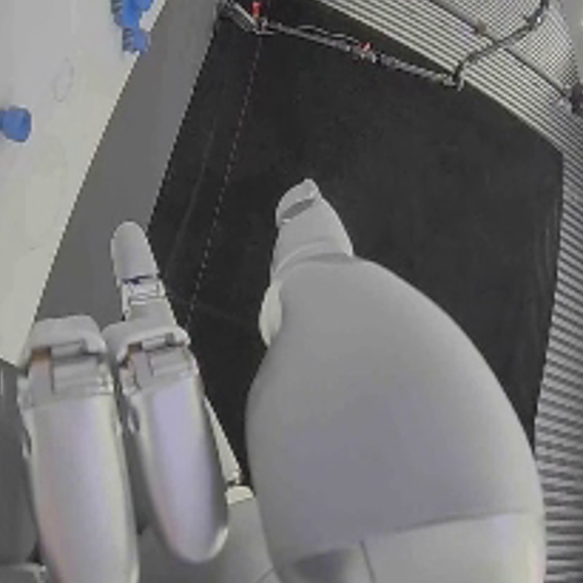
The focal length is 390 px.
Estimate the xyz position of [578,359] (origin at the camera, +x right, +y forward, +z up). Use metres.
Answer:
(1.099, 1.236, -0.214)

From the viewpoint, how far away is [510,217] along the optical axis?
3.745ft

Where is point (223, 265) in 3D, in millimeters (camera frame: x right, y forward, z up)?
(-167, 931, 50)

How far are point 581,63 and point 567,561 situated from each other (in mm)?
2248

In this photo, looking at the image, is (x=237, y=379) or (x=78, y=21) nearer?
(x=78, y=21)

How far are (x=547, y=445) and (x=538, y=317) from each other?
36.4cm

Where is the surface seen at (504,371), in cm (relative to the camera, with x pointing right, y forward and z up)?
(65.2, 106.8, -19.6)

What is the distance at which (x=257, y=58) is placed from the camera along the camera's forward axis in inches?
39.99

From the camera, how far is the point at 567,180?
133.7 centimetres

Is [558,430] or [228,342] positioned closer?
[228,342]

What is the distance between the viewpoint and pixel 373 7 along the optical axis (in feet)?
3.49

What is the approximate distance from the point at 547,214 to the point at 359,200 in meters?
0.74

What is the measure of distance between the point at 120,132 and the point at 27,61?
208 mm

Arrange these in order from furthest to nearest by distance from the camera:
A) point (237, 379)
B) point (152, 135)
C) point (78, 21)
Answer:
point (237, 379) > point (152, 135) > point (78, 21)

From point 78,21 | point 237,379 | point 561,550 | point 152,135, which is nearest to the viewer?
point 78,21

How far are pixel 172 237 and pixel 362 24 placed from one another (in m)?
0.76

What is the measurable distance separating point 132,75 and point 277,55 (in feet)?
2.62

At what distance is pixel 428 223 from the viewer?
106.5cm

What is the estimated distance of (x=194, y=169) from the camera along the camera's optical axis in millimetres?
944

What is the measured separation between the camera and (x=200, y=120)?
96.1 centimetres

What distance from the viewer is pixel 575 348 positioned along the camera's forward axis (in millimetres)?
1237

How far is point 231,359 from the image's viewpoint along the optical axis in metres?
0.91
